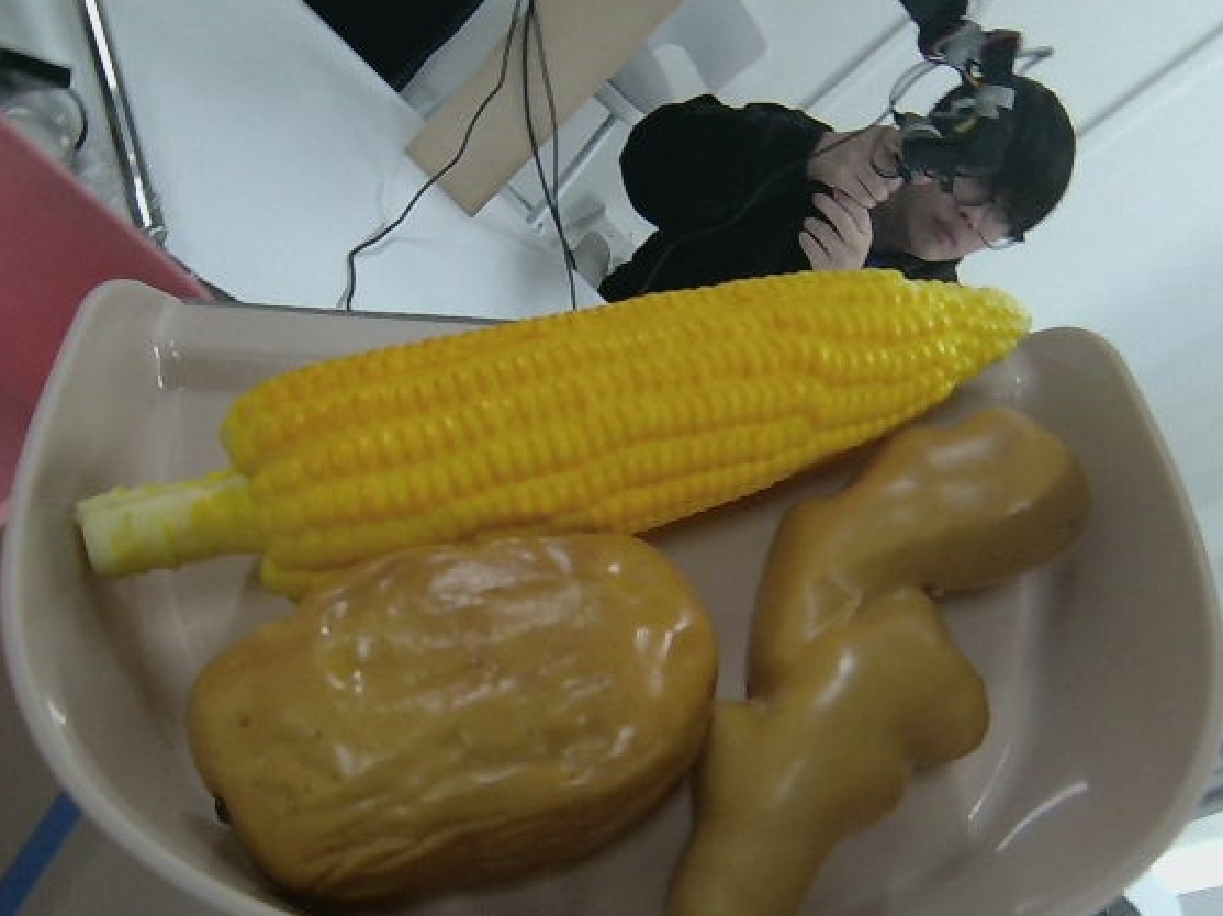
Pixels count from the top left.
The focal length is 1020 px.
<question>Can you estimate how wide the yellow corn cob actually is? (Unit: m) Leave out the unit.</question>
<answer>0.039</answer>
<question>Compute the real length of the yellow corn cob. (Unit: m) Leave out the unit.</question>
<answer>0.185</answer>
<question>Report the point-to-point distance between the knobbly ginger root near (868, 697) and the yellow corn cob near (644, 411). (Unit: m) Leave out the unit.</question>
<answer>0.063</answer>
